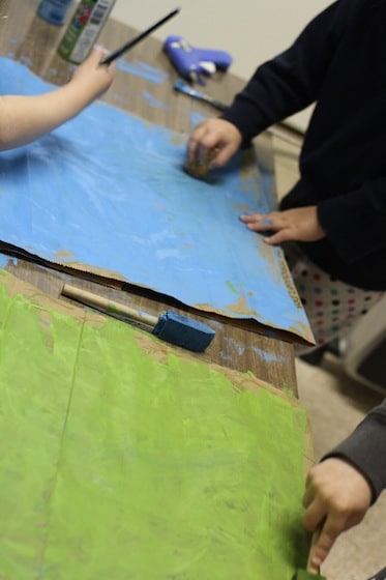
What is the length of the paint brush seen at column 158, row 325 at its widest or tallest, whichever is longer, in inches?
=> 6.2 inches
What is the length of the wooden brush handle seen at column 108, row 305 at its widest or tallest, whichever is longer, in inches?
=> 3.9 inches
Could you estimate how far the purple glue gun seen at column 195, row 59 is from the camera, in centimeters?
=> 149.8 centimeters
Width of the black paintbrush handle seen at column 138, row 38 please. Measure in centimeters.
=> 0.7 centimeters
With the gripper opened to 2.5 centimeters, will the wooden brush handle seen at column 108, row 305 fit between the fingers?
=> yes
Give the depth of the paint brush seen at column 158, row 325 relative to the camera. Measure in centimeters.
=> 93.9 centimeters
